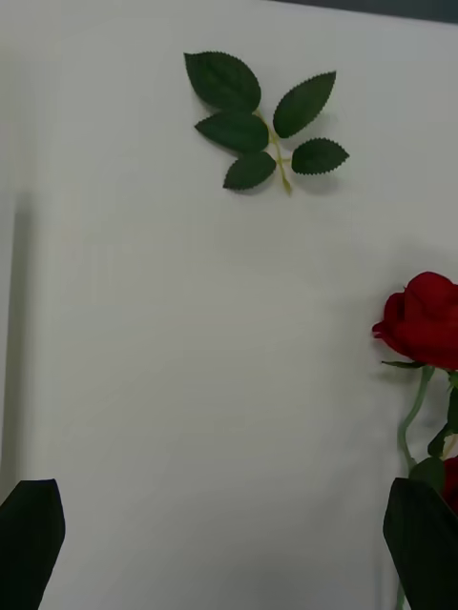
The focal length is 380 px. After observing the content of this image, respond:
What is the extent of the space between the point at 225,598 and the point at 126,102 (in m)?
0.392

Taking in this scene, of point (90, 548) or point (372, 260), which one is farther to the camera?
point (372, 260)

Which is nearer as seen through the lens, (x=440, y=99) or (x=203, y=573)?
(x=203, y=573)

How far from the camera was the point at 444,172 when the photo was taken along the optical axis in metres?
0.338

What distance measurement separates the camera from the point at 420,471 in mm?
271

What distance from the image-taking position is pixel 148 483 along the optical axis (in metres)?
0.275

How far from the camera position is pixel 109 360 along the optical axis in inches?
11.00

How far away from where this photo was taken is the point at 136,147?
0.298 metres

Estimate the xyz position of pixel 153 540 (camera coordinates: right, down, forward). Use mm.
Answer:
(-54, 173, 272)

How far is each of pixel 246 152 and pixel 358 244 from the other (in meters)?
0.122

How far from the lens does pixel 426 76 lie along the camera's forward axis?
34.5cm

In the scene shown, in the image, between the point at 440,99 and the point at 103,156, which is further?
the point at 440,99

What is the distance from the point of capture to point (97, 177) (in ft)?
0.955

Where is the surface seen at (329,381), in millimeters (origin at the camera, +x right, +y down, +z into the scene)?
(83, 62, 303)

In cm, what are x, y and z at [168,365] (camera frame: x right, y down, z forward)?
(-4.5, 4.6, 28.6)

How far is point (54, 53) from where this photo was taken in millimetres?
295

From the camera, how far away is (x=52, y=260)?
28.0 cm

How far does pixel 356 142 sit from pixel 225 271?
16.6 cm

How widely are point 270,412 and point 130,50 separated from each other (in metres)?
0.315

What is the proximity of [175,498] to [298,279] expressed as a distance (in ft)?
0.637

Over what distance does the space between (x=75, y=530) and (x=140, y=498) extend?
0.161 ft
